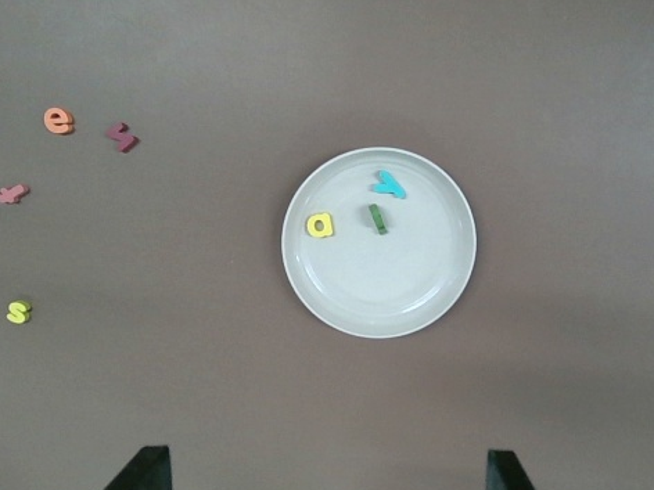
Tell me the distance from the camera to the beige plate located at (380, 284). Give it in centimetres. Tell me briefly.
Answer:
57.3 cm or so.
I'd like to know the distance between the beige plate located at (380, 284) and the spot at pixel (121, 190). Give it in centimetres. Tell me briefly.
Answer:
It comes to 29.3 cm.
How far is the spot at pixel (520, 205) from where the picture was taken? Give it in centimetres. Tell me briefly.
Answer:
Somewhere near 54.7 cm.
